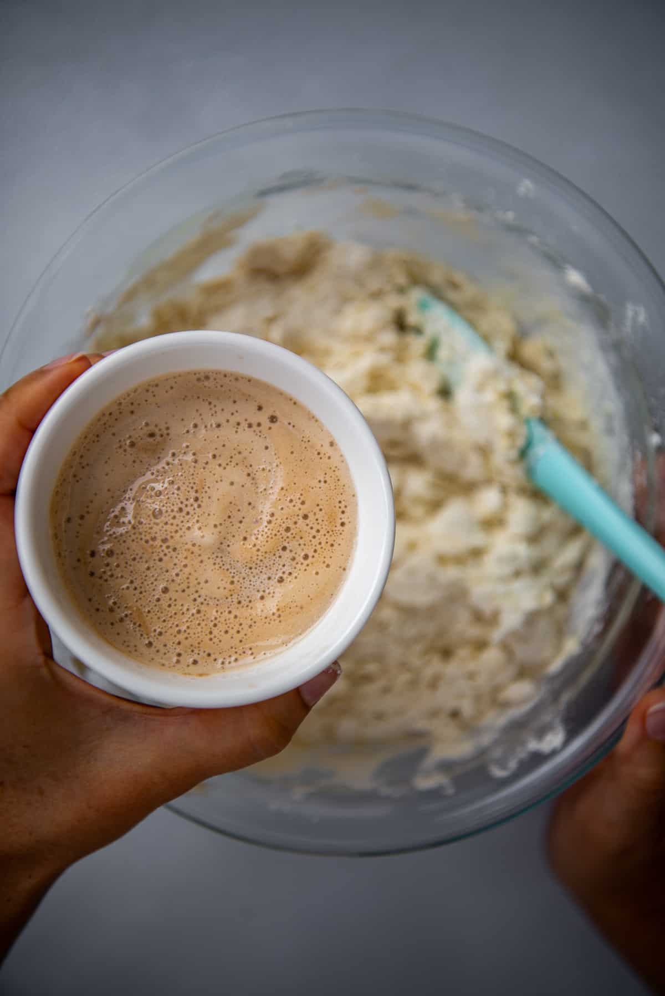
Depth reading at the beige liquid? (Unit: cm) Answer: 23.7 cm
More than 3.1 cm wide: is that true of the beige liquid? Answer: Yes
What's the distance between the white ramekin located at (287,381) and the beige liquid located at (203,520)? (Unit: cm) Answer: 3.9 cm
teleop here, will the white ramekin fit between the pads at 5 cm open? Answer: No
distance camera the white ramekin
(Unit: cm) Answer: 23.3 cm
